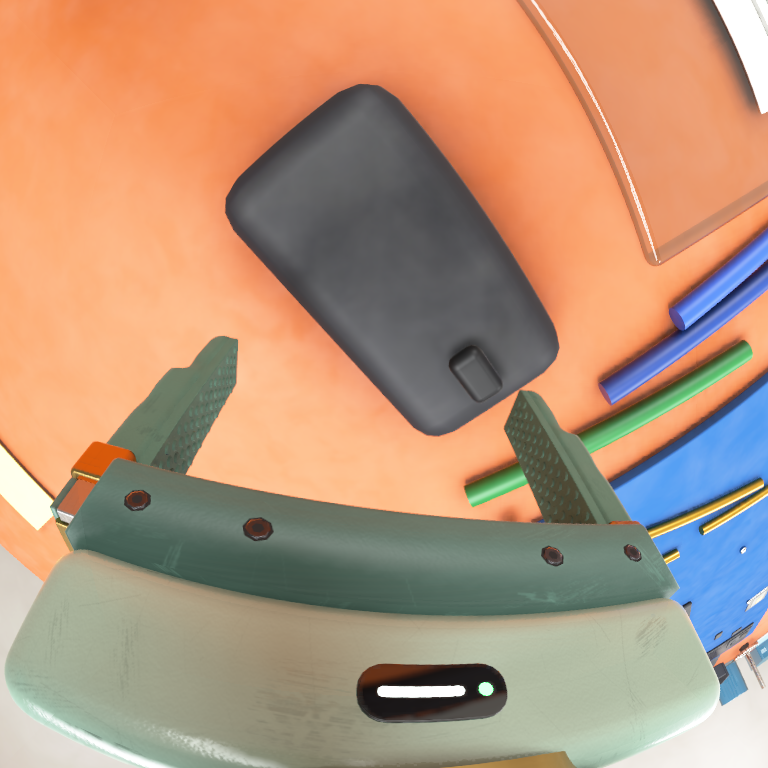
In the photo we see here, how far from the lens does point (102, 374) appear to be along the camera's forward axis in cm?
23.3

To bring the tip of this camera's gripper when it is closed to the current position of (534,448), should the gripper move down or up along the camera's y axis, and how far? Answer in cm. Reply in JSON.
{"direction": "down", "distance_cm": 2.2}

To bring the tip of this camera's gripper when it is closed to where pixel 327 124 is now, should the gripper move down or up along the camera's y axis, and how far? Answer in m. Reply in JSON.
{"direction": "up", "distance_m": 0.108}

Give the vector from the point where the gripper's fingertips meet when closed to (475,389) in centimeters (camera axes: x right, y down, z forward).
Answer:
(4.6, 0.2, 3.6)

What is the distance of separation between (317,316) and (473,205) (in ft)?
0.29

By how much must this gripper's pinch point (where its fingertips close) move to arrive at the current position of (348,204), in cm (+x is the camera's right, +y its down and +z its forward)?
(-1.3, -7.6, 0.2)

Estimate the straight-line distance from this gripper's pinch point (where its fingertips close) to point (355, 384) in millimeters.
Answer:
91

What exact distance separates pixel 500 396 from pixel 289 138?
163 mm

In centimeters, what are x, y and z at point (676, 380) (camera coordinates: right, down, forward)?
(21.9, -0.3, 24.3)

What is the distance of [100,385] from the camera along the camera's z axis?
23.7 centimetres

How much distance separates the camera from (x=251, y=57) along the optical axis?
0.15 meters

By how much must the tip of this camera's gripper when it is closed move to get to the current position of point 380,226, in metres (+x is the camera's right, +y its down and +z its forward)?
(0.000, -0.068, 0.007)

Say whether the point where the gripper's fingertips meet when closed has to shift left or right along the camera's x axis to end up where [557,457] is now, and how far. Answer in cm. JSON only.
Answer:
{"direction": "right", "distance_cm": 5.7}

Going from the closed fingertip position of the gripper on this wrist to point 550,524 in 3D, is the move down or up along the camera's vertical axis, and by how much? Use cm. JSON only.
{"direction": "down", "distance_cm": 2.7}

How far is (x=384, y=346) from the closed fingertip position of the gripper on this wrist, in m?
0.04

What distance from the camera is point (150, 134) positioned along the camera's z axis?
0.16 metres

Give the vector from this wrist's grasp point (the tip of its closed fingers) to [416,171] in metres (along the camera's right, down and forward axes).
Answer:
(0.015, -0.089, -0.003)

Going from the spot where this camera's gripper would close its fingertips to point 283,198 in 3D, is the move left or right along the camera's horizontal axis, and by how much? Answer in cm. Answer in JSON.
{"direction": "left", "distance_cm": 4.1}

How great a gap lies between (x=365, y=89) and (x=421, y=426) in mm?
169

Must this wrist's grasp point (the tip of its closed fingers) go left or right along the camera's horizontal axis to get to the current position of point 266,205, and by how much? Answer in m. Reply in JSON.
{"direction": "left", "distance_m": 0.048}
